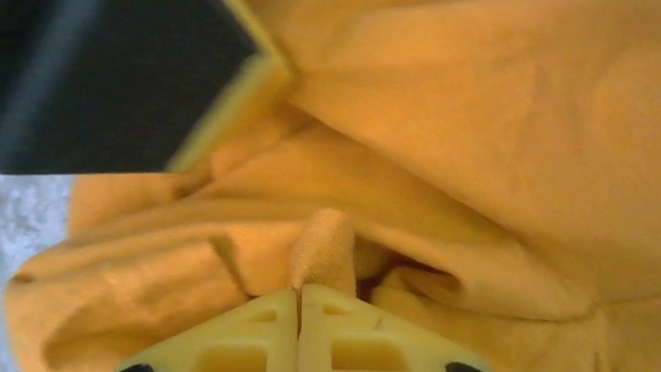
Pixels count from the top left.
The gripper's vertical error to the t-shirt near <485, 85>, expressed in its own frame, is 0.03 m up.
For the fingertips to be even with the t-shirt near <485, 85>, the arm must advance 0.04 m.
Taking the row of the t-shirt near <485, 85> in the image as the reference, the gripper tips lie below it.
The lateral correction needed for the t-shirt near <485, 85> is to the right.
